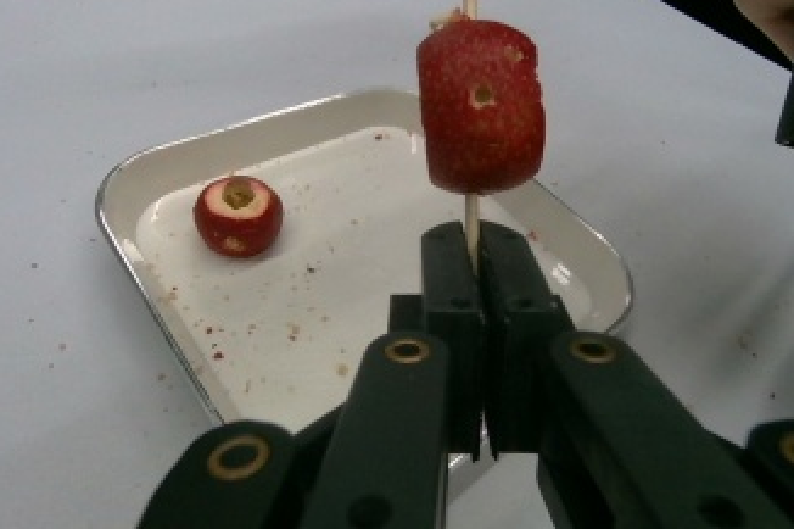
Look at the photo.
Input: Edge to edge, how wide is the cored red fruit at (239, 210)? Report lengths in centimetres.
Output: That'd be about 2.8 centimeters.
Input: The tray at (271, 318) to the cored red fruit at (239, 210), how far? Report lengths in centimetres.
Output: I'd say 3.8 centimeters.
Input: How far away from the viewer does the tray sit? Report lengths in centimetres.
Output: 17.1 centimeters.
